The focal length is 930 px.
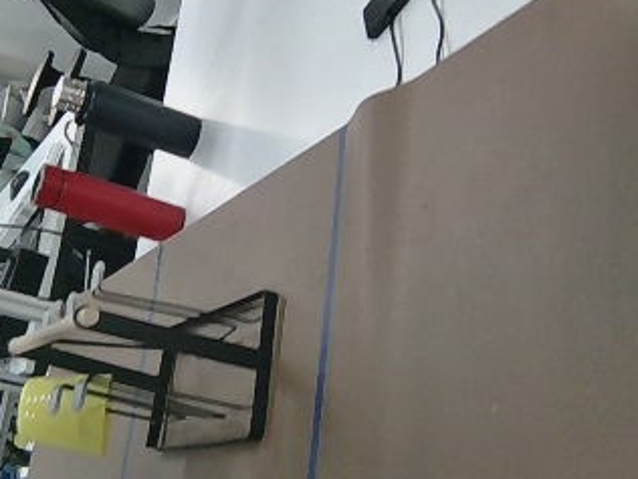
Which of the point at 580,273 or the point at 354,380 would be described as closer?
the point at 580,273

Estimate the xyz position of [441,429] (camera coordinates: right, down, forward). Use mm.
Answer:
(77, 120, 608)

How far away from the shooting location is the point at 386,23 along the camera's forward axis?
1.03m

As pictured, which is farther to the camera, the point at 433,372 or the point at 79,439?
the point at 79,439

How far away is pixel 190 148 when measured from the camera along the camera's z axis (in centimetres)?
145.2

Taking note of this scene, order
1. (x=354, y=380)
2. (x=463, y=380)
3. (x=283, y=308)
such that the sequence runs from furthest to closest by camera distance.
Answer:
(x=283, y=308) > (x=354, y=380) > (x=463, y=380)

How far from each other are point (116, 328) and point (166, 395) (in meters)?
0.22

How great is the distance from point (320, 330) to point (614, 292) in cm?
29.9

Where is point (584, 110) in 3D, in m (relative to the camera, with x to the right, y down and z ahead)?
(0.157, -0.078, 0.575)

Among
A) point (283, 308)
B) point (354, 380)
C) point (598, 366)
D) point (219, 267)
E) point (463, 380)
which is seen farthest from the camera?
point (219, 267)

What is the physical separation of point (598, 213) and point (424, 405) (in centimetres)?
17.4

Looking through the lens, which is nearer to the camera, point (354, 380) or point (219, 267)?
point (354, 380)

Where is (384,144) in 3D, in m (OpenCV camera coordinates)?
(0.052, -0.077, 0.759)

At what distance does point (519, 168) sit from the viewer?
61.1cm

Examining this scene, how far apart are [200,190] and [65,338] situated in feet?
1.98

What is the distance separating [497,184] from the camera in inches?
24.65

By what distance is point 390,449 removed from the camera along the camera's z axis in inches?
25.44

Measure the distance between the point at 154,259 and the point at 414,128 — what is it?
1.714 ft

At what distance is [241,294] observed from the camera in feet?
3.00

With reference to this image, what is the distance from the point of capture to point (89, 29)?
110.78 inches

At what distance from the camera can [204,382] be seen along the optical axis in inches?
35.89

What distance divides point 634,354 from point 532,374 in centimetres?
7.1

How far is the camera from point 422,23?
96.8cm
